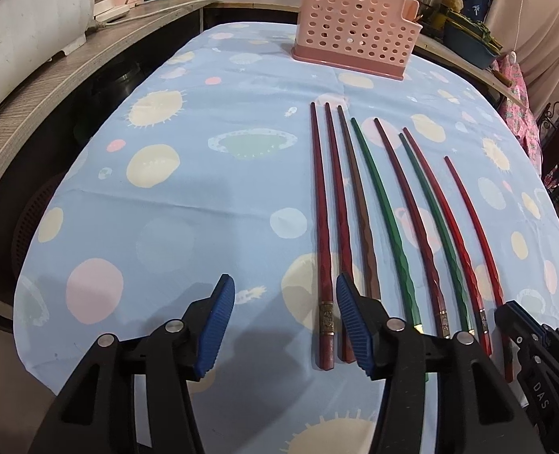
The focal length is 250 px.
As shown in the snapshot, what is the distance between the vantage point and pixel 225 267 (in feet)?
0.476

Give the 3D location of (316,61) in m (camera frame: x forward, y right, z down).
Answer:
(0.297, 0.053, -0.241)

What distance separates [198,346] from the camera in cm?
7.1

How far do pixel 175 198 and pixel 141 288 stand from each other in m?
0.068

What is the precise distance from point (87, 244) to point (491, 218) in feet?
1.203

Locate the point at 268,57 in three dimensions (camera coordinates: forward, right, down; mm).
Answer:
(297, -17, -246)

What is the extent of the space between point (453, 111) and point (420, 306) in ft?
1.085

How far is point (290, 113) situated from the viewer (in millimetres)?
224

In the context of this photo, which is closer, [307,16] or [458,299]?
[458,299]

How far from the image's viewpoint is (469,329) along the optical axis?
128 millimetres

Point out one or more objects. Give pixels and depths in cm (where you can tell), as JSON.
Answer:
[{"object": "wooden counter", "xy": [43, 98]}, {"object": "blue spotted tablecloth", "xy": [203, 202], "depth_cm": 16.5}, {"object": "white tub", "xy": [23, 21]}, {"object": "pink perforated utensil holder", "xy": [357, 40], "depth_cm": 26.2}]

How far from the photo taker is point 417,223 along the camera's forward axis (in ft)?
0.560

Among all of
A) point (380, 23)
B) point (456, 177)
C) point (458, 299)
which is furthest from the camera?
point (380, 23)

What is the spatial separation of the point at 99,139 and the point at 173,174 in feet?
0.376

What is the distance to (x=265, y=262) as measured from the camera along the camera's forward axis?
0.490ft

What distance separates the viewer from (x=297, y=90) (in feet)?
0.815

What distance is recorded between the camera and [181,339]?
0.072 m

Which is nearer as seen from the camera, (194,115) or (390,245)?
(390,245)
